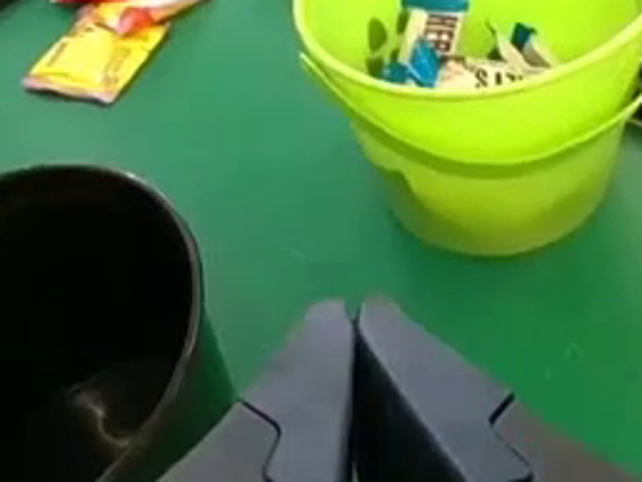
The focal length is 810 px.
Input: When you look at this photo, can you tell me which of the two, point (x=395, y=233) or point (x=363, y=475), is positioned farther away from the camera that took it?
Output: Point (x=395, y=233)
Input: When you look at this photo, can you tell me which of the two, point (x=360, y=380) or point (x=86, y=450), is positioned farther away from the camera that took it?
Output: Point (x=86, y=450)
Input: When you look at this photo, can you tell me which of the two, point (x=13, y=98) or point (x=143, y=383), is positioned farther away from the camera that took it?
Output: Point (x=13, y=98)
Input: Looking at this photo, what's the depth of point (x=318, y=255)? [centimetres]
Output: Around 39.7 cm
